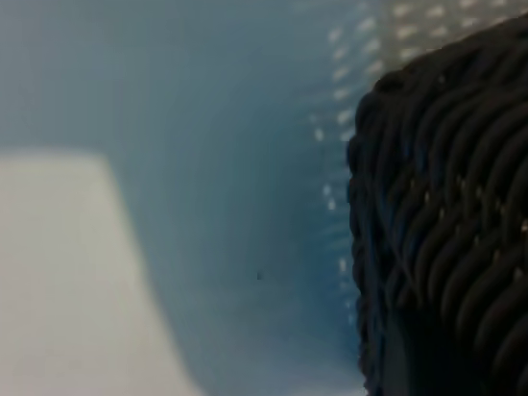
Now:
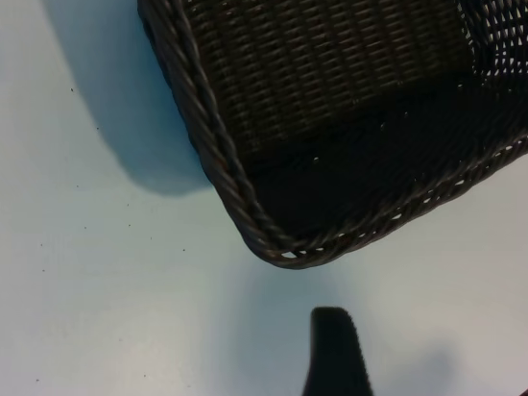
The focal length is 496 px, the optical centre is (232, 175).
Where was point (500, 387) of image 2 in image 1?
out of view
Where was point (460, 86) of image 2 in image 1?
out of view
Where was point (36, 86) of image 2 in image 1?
out of view
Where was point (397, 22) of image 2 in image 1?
out of view
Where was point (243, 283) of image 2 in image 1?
out of view
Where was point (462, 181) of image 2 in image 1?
out of view
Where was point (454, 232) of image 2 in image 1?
out of view
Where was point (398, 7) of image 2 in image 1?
out of view
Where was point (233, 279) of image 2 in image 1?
out of view
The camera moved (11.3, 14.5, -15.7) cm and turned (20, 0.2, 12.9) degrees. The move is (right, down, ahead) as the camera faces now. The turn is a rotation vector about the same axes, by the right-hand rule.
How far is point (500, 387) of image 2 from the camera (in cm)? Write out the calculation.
Same point in image 1: out of view, so can't triangulate
Estimated depth ≈ 33.0 cm
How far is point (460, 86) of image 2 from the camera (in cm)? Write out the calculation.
Same point in image 1: out of view, so can't triangulate
Estimated depth ≈ 27.3 cm
